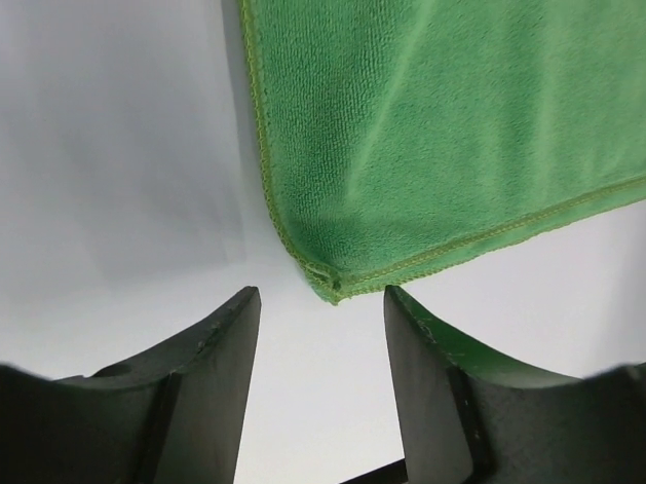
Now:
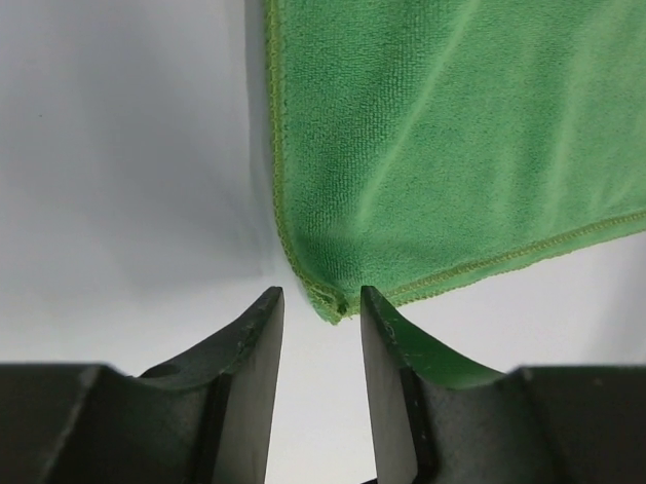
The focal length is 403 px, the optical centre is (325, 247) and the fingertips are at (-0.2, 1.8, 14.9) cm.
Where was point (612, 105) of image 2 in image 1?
[593, 72]
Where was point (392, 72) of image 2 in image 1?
[364, 55]
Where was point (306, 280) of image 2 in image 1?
[300, 259]
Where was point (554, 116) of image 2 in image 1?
[532, 87]
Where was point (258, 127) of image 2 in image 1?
[243, 117]
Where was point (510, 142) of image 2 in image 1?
[492, 116]
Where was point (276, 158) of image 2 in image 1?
[261, 145]
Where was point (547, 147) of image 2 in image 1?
[530, 118]
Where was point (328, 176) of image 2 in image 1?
[313, 159]
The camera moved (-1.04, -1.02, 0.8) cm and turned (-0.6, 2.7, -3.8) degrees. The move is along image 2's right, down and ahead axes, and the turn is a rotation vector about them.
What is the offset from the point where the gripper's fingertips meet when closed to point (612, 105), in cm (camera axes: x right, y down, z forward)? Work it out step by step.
In image 1: (593, 72)
Lens distortion: small
Without the rotation = (593, 72) rotated by (0.6, -2.7, 3.8) degrees = (578, 89)
Parallax in x = 578 - 612 = -34 px
Pixels from centre = 578 - 325 = 253 px
Depth = (focal length * move right - pixels from centre * move ahead) / parallax = (403 * (-1.04) - 253 * 0.8) / (-34) = (-419.12 - 202.4) / (-34) = -621.52 / (-34) = 18.3 cm
Right of the camera ≈ 13.3 cm
Down from the camera ≈ -6.6 cm
From the fingertips = (right, down, depth) - fingertips = (13.3, -6.6, 18.3) - (-0.2, 1.8, 14.9) = (13.5, -8.4, 3.4) cm
Is that point where the fingertips would close? no
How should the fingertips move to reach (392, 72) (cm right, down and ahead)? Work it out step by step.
In image 1: (364, 55)
Lens distortion: small
Without the rotation = (364, 55) rotated by (0.6, -2.7, 3.8) degrees = (358, 53)
Parallax in x = 358 - 392 = -34 px
Pixels from centre = 358 - 325 = 33 px
Depth = (focal length * move right - pixels from centre * move ahead) / parallax = (403 * (-1.04) - 33 * 0.8) / (-34) = (-419.12 - 26.4) / (-34) = -445.52 / (-34) = 13.1 cm
Right of the camera = (x - centre x) * depth / focal length = (392 - 325) * 13.1 / 403 = 2.2 cm
Down from the camera = (y - centre y) * depth / focal length = (72 - 247) * 13.1 / 403 = -5.7 cm
From the fingertips = (right, down, depth) - fingertips = (2.2, -5.7, 13.1) - (-0.2, 1.8, 14.9) = (2.4, -7.5, -1.8) cm
Is that point where the fingertips would close? no
